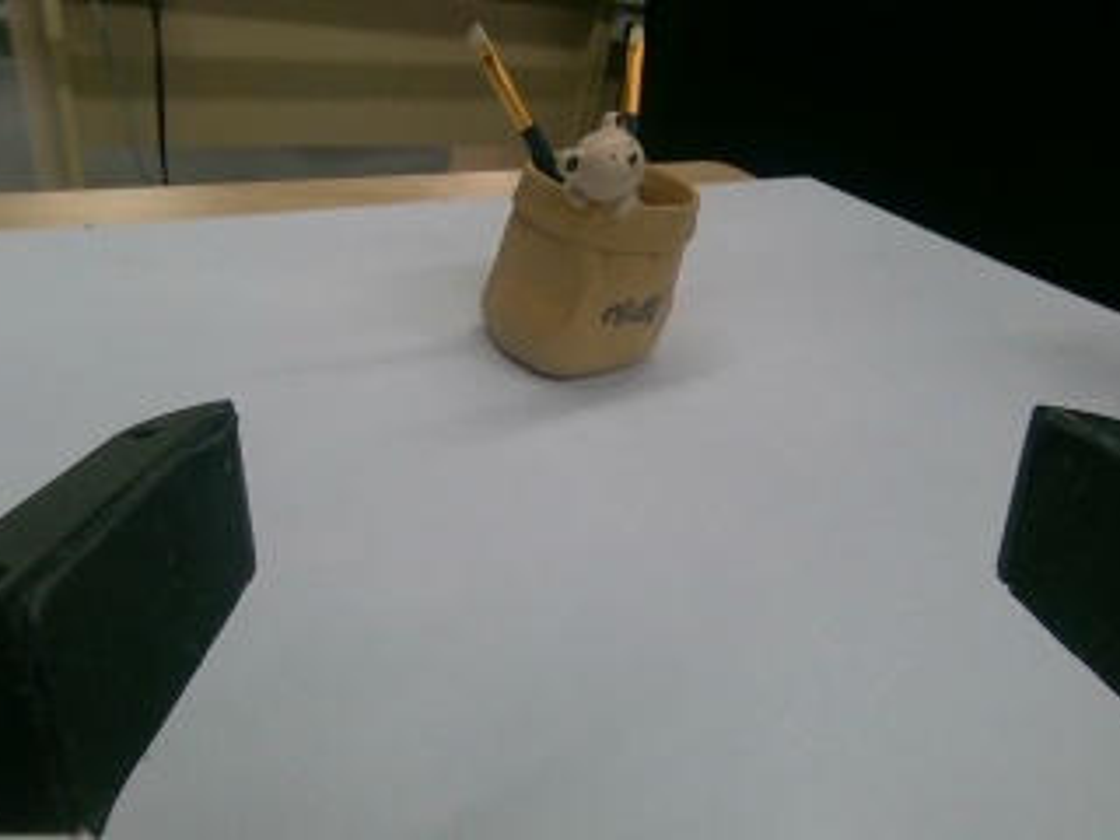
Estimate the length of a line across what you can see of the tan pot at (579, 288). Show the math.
Physical size ≈ 7.6 cm
Edges: (501, 243), (673, 293)
Size in the image = √((673 - 501)² + (293 - 243)²) = 179 px
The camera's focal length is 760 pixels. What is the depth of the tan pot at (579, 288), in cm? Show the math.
Depth = focal length × physical size / size in the image = 760 × 7.6 / 179 = 32.3 cm
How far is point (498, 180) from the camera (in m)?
0.600
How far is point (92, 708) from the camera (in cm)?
6.3
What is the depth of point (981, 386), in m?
0.404
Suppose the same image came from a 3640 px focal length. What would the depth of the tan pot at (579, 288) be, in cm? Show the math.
Depth = focal length × physical size / size in the image = 3640 × 7.6 / 179 = 154.5 cm
